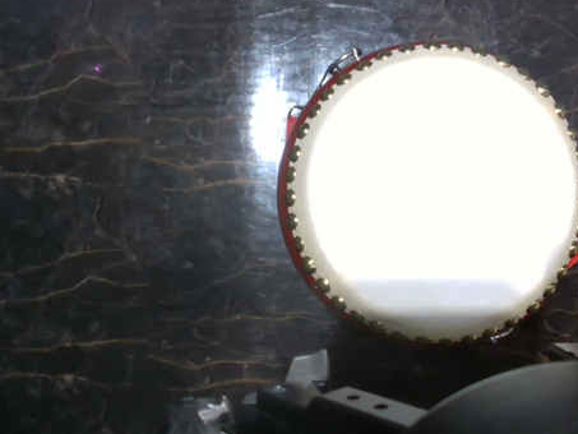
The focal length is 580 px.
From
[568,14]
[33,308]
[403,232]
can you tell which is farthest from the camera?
[33,308]

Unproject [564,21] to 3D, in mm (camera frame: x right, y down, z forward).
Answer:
(199, -142, 408)

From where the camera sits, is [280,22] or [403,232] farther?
[280,22]

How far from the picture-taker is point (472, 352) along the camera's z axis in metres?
0.417

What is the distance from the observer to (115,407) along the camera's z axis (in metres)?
0.438

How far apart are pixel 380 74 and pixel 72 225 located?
25.8 cm

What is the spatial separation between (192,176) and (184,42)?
0.319 feet

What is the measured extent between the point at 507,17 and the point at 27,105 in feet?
1.164

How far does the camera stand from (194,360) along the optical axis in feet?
1.420

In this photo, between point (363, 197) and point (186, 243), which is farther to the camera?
point (186, 243)

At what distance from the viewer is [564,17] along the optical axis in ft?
1.339

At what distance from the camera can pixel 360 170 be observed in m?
0.309

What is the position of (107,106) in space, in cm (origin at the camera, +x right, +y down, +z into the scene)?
(-13.1, -8.0, 43.6)

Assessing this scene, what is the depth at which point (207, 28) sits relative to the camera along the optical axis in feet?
1.410

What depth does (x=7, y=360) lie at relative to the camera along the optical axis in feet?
1.456

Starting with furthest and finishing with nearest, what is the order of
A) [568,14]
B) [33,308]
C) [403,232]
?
[33,308] > [568,14] > [403,232]

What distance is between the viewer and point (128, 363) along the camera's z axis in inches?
17.20

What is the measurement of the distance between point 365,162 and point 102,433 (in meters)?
0.290

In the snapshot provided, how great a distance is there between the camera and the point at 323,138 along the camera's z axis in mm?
313

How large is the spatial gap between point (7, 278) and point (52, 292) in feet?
0.116

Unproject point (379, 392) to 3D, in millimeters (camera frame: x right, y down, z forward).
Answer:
(67, 130, 422)

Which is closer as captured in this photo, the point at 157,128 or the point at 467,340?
the point at 467,340

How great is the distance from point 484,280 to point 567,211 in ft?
0.191
